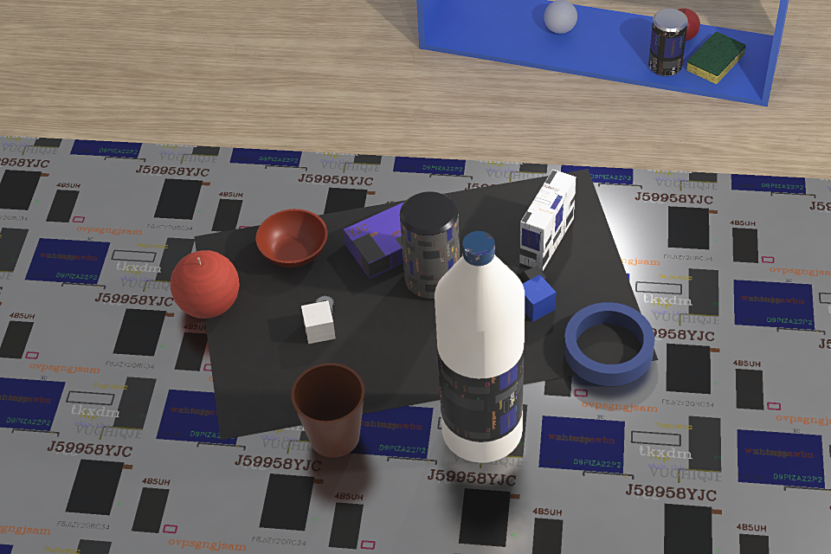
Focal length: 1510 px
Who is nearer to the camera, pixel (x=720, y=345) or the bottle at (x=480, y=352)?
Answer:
the bottle at (x=480, y=352)
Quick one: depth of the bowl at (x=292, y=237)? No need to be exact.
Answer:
Maybe 1.8 meters.
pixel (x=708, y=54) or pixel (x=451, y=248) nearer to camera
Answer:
Pixel (x=451, y=248) is closest.
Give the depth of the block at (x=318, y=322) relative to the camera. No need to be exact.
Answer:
Depth: 1.7 meters.
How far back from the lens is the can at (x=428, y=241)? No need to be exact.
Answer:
Approximately 1.7 meters.
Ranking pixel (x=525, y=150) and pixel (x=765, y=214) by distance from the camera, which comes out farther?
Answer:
The more distant is pixel (x=525, y=150).
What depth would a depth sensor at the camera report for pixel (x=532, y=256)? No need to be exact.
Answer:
It's roughly 1.8 meters from the lens.
